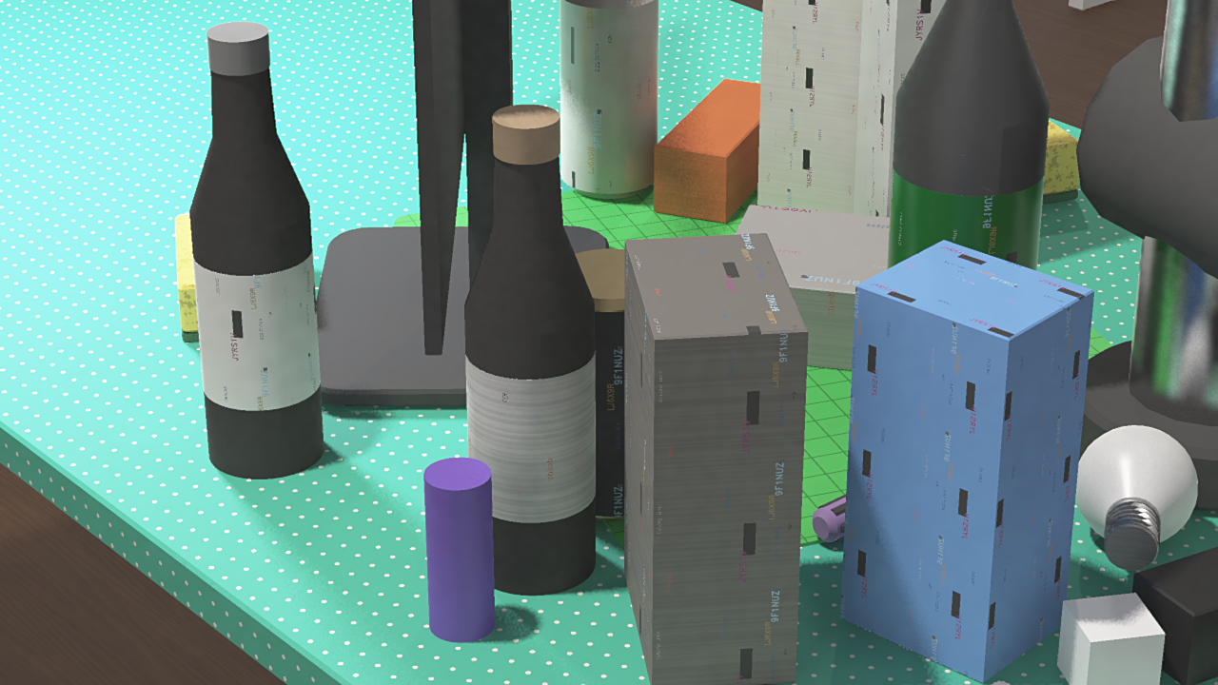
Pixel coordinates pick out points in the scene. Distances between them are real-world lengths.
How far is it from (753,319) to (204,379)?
35.3 centimetres

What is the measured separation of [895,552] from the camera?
1.154m

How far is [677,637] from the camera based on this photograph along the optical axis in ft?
3.700

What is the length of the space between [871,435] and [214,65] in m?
0.365

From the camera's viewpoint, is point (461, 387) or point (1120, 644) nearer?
point (1120, 644)

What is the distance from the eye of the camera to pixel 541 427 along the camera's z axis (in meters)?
1.172

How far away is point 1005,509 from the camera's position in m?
1.111

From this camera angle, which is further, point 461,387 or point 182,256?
point 182,256

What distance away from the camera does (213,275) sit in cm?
126.6

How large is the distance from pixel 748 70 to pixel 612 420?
2.156 feet

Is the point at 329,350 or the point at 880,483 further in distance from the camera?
the point at 329,350

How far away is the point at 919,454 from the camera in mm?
1124

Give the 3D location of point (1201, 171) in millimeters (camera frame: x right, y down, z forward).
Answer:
(280, -81, 1213)

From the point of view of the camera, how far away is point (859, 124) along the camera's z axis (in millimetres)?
1542

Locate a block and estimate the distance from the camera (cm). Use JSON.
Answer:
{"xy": [711, 155], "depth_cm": 158.0}

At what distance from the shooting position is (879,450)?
3.740 feet

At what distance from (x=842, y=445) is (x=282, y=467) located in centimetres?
29.1

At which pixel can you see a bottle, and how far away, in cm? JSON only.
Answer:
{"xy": [254, 274], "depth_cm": 126.1}

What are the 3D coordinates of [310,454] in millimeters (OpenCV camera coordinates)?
(-154, 58, 1321)
